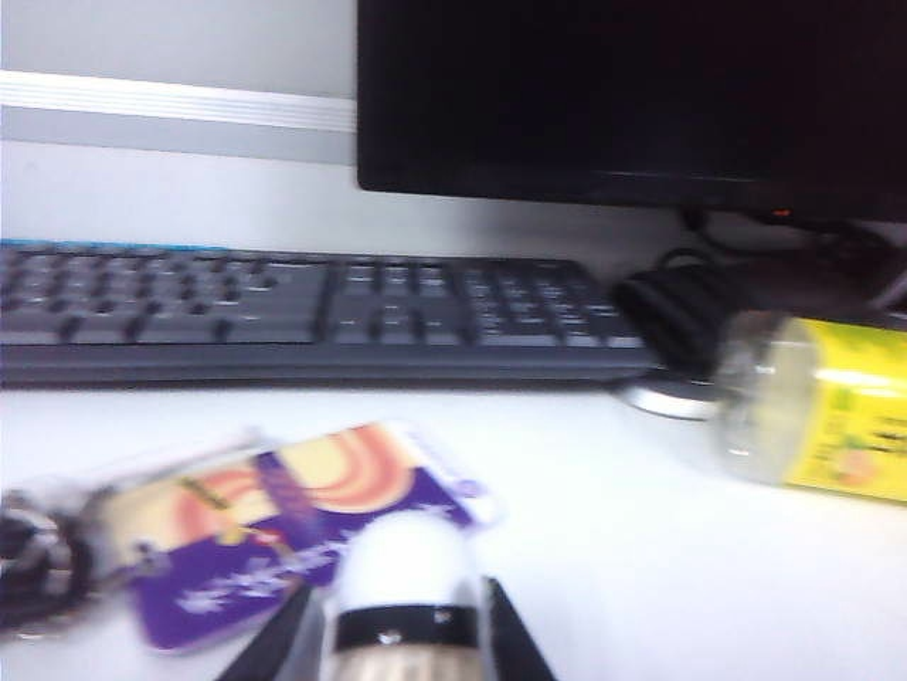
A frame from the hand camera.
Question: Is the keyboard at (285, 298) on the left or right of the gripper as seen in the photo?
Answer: Left.

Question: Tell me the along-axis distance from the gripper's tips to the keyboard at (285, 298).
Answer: ~21.2 cm.

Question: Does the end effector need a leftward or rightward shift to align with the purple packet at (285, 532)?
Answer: Left.

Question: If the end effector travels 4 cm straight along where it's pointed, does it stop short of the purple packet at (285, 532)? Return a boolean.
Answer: True

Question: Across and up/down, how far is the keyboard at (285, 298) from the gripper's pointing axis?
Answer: Left 7.8 cm / down 5.1 cm.

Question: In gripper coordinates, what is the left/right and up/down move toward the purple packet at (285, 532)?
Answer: Left 4.6 cm / down 6.5 cm.

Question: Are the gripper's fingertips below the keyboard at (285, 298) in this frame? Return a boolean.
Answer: True.

